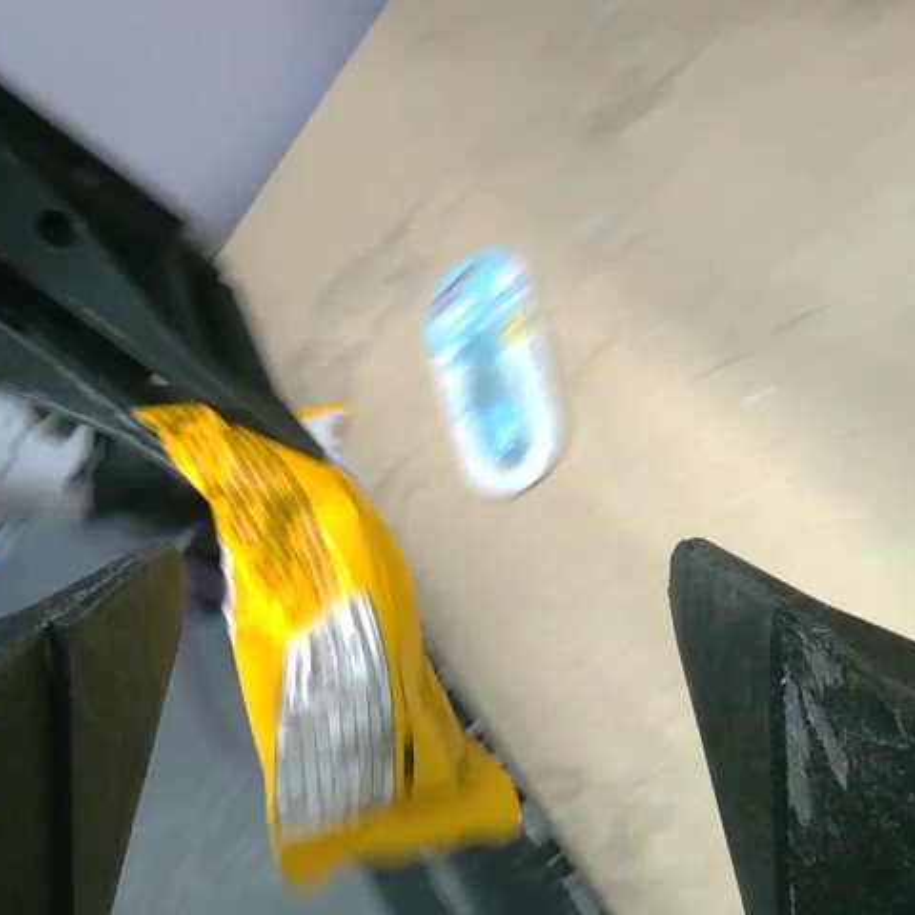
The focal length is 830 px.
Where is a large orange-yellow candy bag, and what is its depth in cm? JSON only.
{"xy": [387, 790], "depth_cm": 15.4}
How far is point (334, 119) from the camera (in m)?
0.685
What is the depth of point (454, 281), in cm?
55.4
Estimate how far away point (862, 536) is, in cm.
36.7
